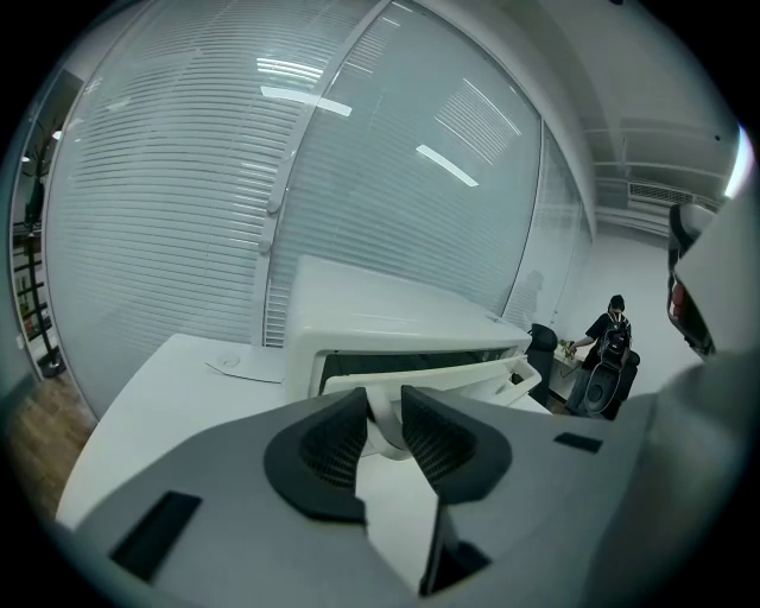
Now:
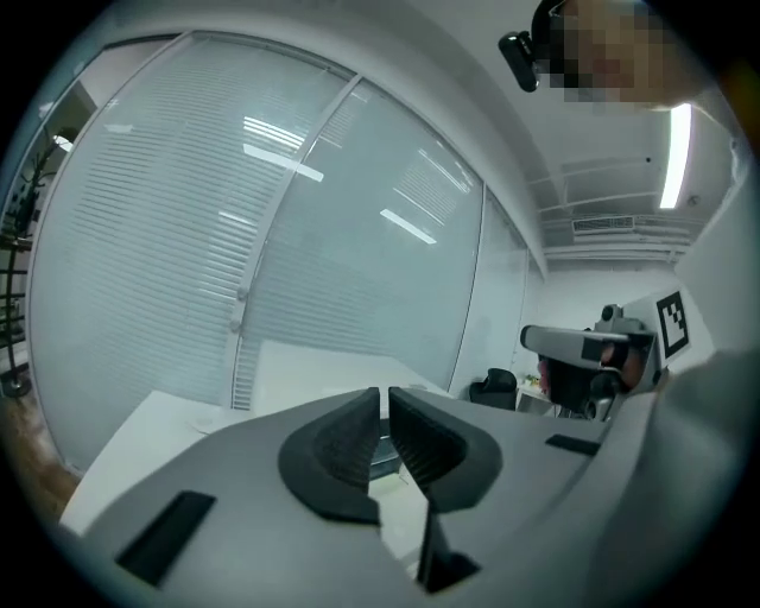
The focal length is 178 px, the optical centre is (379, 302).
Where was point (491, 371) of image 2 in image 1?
[534, 326]
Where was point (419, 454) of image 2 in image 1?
on the gripper
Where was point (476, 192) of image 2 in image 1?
[533, 127]
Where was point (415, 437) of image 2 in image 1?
on the gripper
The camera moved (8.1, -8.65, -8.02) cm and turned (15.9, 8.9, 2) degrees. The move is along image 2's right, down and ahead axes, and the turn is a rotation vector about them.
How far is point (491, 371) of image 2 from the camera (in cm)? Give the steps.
In image 1: (534, 326)
Lens distortion: too large to triangulate
Depth ≈ 109.3 cm
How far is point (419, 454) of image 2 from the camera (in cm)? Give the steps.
In image 1: it moves with the camera, so can't triangulate
Depth ≈ 7.7 cm
